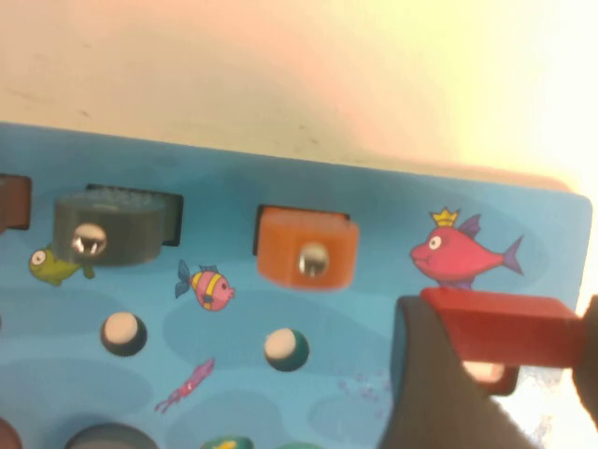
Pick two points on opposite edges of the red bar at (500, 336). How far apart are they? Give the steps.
True span ~ 1.6 cm
Edge pixels: (498, 362), (505, 294)
Span in pixels = sqrt((505 - 498)**2 + (362 - 294)**2) = 68 px
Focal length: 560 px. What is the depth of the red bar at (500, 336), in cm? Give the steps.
Depth = focal length * true span / span in pixels = 560 * 1.6 / 68 = 13.2 cm
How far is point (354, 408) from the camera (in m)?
0.170
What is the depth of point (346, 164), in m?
0.161
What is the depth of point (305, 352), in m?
0.168
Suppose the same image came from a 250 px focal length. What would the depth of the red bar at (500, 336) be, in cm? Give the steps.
Depth = focal length * true span / span in pixels = 250 * 1.6 / 68 = 5.9 cm
